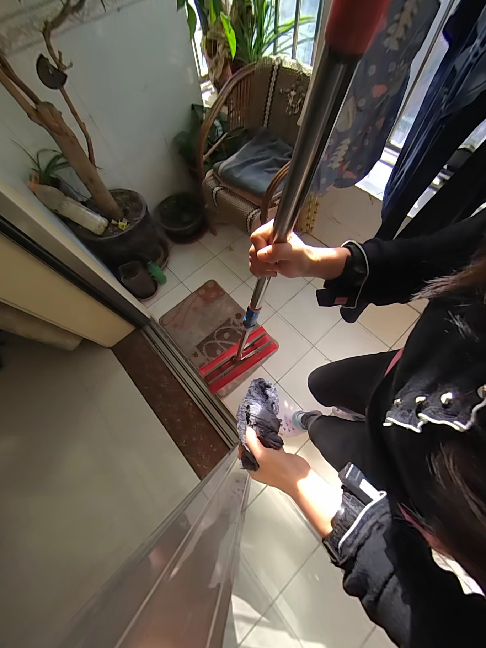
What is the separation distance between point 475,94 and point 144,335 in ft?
4.320

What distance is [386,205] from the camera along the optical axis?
0.739 m

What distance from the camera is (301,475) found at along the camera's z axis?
326 millimetres

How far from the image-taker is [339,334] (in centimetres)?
122.5

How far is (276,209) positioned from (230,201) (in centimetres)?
24.4

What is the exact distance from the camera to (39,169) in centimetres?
99.1

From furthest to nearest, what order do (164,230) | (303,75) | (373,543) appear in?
(164,230), (303,75), (373,543)

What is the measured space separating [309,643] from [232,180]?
1.816 metres

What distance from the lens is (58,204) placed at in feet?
3.267

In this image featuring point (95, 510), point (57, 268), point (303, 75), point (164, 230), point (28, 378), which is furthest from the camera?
point (164, 230)

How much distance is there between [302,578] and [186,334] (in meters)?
1.089

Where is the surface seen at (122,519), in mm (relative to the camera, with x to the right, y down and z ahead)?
(-469, 760, 938)

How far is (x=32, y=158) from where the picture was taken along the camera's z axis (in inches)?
37.27

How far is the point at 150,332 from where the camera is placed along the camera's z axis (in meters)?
1.255

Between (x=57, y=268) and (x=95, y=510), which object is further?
(x=95, y=510)

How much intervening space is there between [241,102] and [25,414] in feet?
6.064

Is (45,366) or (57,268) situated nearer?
(57,268)

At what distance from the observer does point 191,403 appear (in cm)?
113.3

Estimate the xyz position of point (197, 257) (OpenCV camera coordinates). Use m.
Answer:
(-0.298, -0.434, 1.494)

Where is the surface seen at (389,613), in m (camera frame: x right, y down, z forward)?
(0.146, 0.287, 0.240)

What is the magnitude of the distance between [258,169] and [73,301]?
3.325 feet

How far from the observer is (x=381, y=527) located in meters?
0.281

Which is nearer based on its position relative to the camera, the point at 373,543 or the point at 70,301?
the point at 373,543
